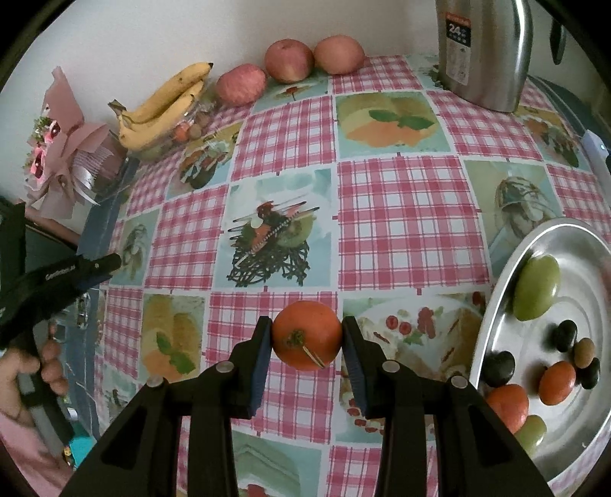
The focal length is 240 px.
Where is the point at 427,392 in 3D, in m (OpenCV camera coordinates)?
(0.045, 0.047, 0.068)

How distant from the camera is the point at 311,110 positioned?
0.811ft

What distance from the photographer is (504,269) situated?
4.40 inches

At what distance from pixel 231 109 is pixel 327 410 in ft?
1.409

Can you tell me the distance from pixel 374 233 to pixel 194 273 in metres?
0.182

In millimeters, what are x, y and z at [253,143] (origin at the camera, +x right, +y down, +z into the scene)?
(-63, -147, 259)

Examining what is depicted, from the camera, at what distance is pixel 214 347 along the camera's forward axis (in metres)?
0.198

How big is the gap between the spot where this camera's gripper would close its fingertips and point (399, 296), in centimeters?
7.7

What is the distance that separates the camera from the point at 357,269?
178 mm

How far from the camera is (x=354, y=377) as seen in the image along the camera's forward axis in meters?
0.085

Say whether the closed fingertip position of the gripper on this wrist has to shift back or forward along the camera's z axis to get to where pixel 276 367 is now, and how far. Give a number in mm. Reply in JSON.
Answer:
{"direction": "forward", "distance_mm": 46}

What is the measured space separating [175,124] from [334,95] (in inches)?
9.66

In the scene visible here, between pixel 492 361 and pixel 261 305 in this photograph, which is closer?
pixel 492 361

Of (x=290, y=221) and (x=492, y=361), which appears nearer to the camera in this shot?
(x=492, y=361)

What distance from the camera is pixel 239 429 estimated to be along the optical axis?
0.542 ft

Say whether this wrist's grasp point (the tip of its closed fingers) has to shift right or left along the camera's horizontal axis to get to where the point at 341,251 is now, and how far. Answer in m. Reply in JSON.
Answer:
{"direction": "right", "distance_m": 0.029}

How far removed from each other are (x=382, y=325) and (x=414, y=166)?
5.68 inches

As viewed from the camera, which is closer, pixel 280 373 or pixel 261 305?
pixel 280 373

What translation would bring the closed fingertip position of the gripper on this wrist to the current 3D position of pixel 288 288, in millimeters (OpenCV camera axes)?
(-15, -16, 62)

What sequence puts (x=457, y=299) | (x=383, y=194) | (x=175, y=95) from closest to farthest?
(x=457, y=299) < (x=383, y=194) < (x=175, y=95)

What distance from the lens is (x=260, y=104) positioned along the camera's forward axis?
0.959ft

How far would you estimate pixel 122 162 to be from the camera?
16.12 inches

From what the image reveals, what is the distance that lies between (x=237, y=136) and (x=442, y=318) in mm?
315

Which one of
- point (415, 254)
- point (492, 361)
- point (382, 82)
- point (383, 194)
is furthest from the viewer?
point (382, 82)

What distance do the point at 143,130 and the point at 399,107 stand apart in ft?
1.324

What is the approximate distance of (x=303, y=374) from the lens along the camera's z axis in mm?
167

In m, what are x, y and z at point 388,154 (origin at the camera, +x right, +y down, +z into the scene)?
(0.080, -0.104, 0.197)
